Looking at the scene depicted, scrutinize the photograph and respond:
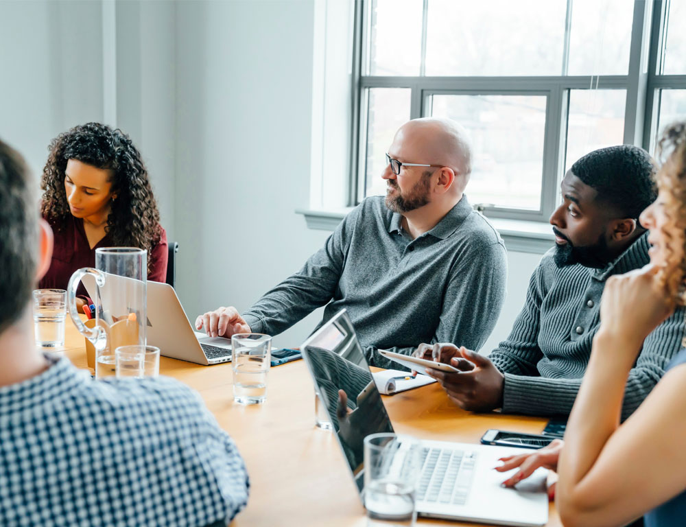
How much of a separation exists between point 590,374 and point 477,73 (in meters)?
2.56

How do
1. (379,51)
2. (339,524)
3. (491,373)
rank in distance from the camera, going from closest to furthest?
(339,524), (491,373), (379,51)

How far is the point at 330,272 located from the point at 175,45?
6.75 ft

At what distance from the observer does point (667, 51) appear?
2.95m

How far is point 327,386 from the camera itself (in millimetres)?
1128

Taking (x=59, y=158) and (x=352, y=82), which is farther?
(x=352, y=82)

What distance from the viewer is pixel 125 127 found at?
385 cm

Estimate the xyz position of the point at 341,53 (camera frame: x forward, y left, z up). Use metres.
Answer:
(3.66, 0.00, 1.00)

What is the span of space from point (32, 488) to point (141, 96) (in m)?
3.27

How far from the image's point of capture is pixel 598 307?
1729 mm

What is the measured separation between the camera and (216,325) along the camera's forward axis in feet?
6.44

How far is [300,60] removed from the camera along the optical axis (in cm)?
354

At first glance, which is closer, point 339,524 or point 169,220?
point 339,524

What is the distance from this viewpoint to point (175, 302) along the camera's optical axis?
1644mm

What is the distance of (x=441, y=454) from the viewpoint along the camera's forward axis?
124 cm

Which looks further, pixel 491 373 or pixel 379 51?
pixel 379 51

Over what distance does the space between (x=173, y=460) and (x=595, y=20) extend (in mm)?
2756

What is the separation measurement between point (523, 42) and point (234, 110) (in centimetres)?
143

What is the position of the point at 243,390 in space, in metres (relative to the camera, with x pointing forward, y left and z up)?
(1.49, 0.19, -0.25)

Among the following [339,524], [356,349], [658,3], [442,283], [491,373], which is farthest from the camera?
[658,3]

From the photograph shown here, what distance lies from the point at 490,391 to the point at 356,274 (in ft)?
3.06

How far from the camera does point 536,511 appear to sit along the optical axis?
1.06 meters

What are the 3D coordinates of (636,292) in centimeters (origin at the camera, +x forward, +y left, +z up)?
(107, -41, -4)
